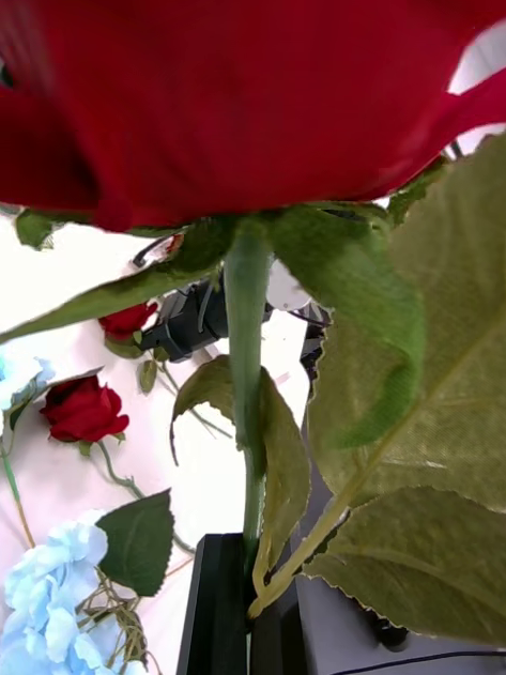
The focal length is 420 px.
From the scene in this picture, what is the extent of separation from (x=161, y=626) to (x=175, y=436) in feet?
0.769

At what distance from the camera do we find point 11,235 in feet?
1.756

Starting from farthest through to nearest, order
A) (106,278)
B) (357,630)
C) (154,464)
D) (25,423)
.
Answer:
1. (357,630)
2. (106,278)
3. (154,464)
4. (25,423)

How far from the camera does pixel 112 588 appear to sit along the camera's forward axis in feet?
1.302

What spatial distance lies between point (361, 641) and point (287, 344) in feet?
6.698

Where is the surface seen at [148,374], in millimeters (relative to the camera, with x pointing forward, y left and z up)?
(609, 152, -54)

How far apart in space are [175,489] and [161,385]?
156 millimetres

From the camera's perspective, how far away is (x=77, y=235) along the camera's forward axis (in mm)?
645

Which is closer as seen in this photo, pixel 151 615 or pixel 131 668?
pixel 131 668

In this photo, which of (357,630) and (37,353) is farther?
(357,630)

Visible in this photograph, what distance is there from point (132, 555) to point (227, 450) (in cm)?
33.4

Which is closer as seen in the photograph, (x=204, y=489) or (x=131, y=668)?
(x=131, y=668)

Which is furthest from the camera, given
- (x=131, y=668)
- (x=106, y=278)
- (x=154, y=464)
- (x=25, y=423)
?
(x=106, y=278)

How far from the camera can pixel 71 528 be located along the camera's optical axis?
36.4 cm

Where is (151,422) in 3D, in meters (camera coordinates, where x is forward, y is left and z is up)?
(0.584, 0.142, -0.118)

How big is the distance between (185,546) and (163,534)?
7.01 inches

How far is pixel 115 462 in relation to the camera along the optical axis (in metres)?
0.501

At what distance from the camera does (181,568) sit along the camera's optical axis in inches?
19.89

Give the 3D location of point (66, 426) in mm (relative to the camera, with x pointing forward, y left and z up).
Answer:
(435, 194, -93)

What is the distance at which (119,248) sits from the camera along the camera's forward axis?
0.718m

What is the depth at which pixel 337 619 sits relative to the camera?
6.765 feet

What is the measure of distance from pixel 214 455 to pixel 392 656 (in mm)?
2427

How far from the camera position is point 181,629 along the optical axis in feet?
1.520
